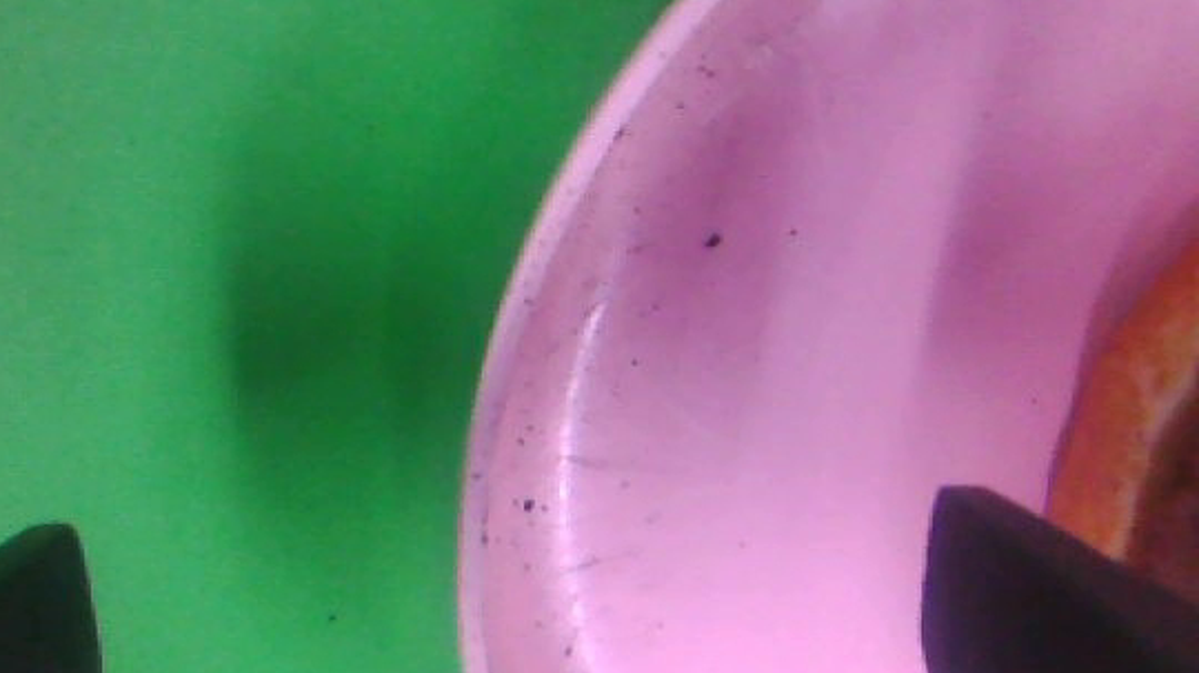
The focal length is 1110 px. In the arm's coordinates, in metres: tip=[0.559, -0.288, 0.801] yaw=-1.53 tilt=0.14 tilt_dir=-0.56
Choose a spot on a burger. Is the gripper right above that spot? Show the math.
Burger: pixel (1135, 416)
Where the gripper would land: (460, 440)
Offset right in the picture ≈ 0.091 m
Offset up in the picture ≈ 0.008 m
Picture right, in the arm's axes = (cos(yaw), sin(yaw)) = (cos(-1.53), sin(-1.53)) = (0.041, -0.999)
Picture up, in the arm's axes = (-sin(yaw), cos(yaw)) = (0.999, 0.041)
Move = offset right × picture right + offset up × picture up = 0.091 × (0.041, -0.999) + 0.008 × (0.999, 0.041) = (0.012, -0.091) m
New position = tip + move = (0.559, -0.288) + (0.012, -0.091) = (0.571, -0.379) m
Length of the move = √(0.012² + (-0.091)²) = 0.092 m
Lined up (within 0.02 m)? 0.092 ≥ 0.02, so no
